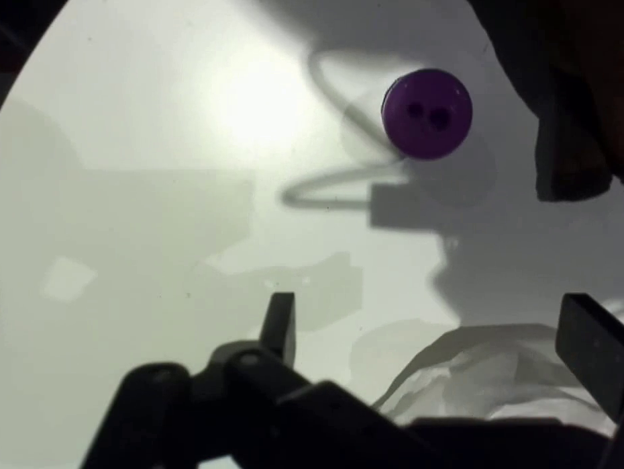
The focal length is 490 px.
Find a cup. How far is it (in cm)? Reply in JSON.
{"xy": [426, 114], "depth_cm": 25.1}
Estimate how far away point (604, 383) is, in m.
0.133
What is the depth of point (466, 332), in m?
0.351
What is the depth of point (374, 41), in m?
0.294
